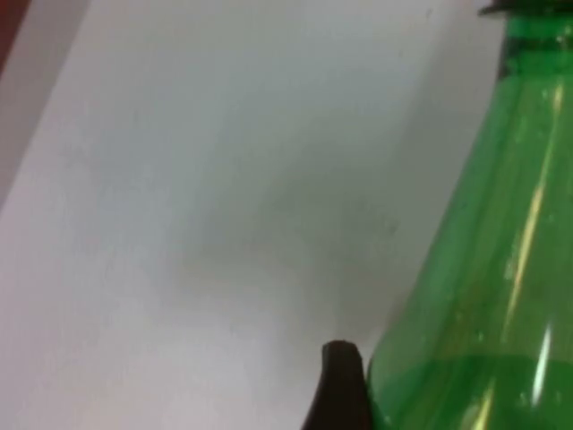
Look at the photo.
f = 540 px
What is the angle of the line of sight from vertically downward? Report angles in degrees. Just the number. 8
